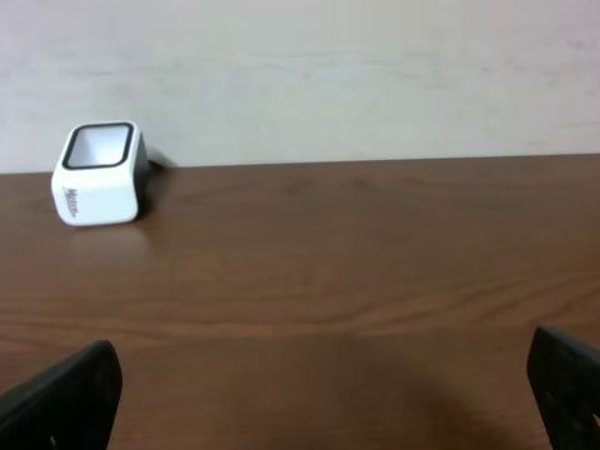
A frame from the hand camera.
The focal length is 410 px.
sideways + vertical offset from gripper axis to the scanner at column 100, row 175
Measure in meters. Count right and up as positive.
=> -0.239, -0.066
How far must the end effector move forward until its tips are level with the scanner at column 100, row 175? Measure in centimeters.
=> 35.4
